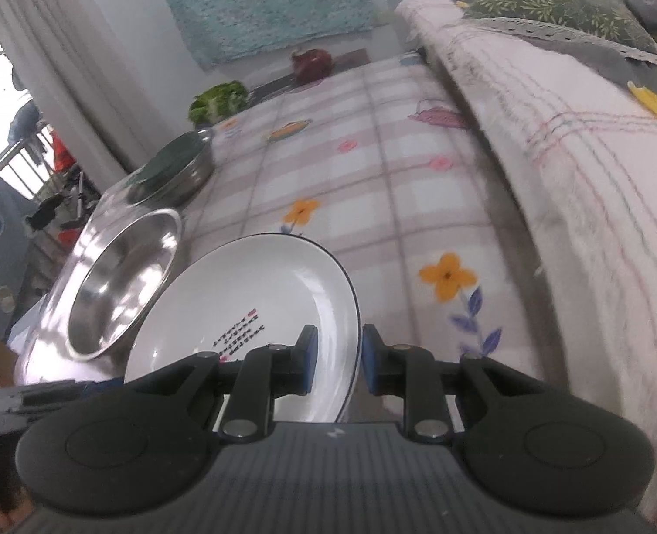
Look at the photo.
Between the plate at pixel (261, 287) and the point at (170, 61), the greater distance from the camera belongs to the point at (170, 61).
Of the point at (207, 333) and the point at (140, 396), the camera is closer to the point at (140, 396).
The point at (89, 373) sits 28.0 cm from the camera.
